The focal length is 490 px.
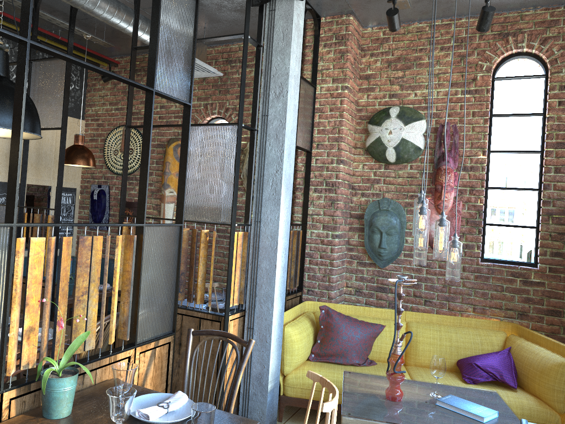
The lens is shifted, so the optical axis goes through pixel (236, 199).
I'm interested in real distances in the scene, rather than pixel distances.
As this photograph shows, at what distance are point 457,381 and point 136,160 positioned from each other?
402 centimetres

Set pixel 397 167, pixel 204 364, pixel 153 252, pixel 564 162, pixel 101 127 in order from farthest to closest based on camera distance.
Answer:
pixel 101 127 > pixel 397 167 > pixel 564 162 > pixel 204 364 > pixel 153 252

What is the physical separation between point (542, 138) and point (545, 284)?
3.84 feet

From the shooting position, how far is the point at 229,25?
4784mm

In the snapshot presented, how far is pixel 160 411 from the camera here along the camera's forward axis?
183 centimetres

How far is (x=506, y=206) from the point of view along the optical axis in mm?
4095

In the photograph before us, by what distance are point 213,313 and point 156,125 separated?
138 centimetres

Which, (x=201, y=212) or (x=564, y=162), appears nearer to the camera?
(x=201, y=212)

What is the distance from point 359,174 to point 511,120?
132 centimetres

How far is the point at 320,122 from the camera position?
4394 mm

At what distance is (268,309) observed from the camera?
10.8 feet

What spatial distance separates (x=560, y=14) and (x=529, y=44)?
0.99 feet

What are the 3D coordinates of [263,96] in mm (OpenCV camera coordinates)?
(187, -715, 3391)

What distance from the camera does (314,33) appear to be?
445 cm

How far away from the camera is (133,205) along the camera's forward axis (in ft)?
18.6

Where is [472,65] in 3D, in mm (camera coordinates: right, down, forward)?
(2017, -1148, 4167)

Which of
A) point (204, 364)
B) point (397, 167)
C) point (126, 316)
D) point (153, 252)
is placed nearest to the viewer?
point (126, 316)

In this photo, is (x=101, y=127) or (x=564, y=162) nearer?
(x=564, y=162)

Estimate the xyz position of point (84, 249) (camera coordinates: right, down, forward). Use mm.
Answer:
(-647, 214, 2069)

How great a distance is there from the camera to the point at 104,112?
615 cm

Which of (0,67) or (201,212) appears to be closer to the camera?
(0,67)

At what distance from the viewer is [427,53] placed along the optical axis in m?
4.34

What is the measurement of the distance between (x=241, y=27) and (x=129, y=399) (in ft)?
13.3
